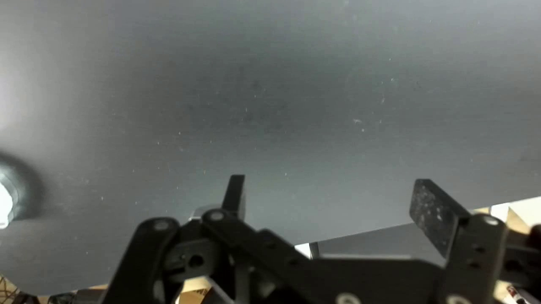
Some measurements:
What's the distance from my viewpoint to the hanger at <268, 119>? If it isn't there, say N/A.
N/A

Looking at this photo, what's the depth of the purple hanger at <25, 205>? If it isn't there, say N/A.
N/A

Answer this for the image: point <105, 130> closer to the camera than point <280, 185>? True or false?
True

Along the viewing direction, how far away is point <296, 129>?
57.2 centimeters

